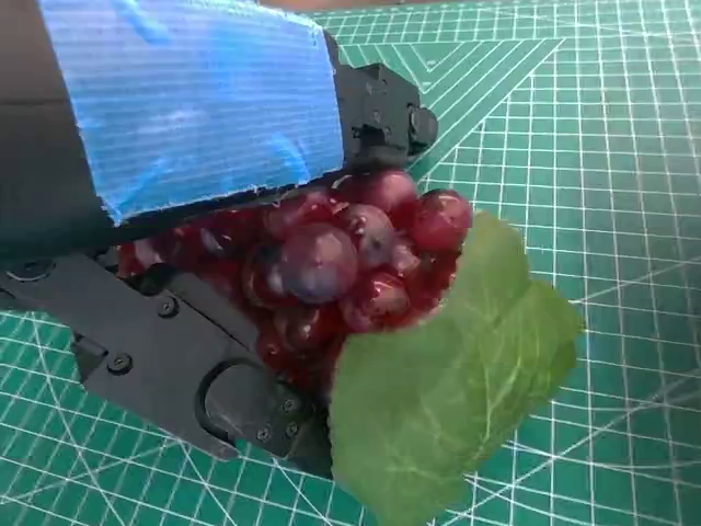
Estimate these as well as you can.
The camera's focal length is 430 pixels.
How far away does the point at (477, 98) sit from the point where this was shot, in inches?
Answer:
Somewhere near 7.8 inches.
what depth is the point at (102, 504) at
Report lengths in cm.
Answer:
Somewhere near 12.4 centimeters.
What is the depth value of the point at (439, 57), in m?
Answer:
0.223 meters, roughly.
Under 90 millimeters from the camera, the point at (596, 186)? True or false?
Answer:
false
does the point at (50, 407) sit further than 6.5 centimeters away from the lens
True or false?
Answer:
true
